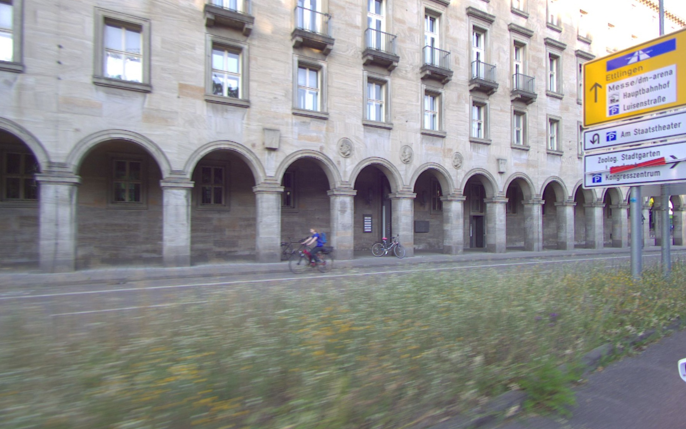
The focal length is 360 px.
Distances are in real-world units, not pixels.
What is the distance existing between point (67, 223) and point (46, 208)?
2.44ft

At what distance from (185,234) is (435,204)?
18.5 m

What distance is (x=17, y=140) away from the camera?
47.1 feet

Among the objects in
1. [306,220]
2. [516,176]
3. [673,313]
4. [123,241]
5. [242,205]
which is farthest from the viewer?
[516,176]

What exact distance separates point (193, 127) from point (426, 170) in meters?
15.2

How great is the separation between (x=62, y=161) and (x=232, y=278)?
7.09 m

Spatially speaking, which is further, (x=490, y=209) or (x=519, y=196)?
(x=519, y=196)

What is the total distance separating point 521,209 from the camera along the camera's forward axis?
94.8 feet

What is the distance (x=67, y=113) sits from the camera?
12305 millimetres

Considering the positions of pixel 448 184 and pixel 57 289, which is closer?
pixel 57 289

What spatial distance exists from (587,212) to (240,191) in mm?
25573

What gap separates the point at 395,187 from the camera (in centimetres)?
1901

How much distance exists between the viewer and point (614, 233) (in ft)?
96.7

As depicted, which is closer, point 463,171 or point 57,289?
point 57,289

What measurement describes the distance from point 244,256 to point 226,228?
2415mm

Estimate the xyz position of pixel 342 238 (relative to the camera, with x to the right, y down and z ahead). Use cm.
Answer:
(-3, 110, 1726)

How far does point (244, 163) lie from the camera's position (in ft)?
60.8

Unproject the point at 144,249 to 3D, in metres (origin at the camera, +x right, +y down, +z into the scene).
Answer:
(-8.89, 1.52, 16.34)

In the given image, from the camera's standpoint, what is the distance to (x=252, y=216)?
18.7 m

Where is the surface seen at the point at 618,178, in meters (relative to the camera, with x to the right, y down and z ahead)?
(6.13, -0.77, 8.11)

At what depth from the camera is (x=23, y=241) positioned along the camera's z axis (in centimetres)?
1437

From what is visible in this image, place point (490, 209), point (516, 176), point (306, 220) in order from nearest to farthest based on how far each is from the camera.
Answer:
1. point (306, 220)
2. point (490, 209)
3. point (516, 176)

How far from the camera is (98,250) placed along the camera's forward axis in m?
15.5
